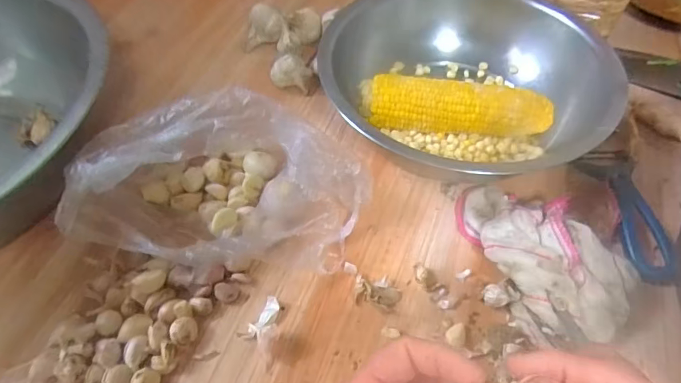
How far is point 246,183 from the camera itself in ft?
1.335

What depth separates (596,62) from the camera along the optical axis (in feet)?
1.378

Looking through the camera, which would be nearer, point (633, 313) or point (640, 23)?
point (633, 313)

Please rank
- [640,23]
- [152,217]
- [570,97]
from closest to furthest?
[152,217], [570,97], [640,23]

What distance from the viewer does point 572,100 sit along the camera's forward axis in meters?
0.430

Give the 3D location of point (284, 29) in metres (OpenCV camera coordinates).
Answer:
(-0.067, -0.196, 0.542)

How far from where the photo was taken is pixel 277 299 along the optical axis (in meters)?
0.368

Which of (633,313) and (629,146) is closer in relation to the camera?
(633,313)

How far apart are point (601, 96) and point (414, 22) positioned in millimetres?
190

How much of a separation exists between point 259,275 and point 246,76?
25.2cm

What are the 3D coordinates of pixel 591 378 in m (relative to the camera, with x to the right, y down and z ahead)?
(0.114, 0.085, 0.204)

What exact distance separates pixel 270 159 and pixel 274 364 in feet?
0.617

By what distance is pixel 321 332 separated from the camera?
1.168 feet

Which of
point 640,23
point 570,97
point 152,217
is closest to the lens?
point 152,217

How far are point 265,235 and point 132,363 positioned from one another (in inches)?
5.43

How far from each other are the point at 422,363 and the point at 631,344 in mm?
210

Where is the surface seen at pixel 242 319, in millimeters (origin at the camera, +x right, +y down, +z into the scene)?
(-78, 102, 359)

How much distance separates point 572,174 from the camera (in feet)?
1.437

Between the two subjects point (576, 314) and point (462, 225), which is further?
point (462, 225)

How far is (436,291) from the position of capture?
373 millimetres

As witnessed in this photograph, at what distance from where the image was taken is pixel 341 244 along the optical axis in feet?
1.279

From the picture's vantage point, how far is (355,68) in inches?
18.39

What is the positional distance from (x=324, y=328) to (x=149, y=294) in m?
0.139
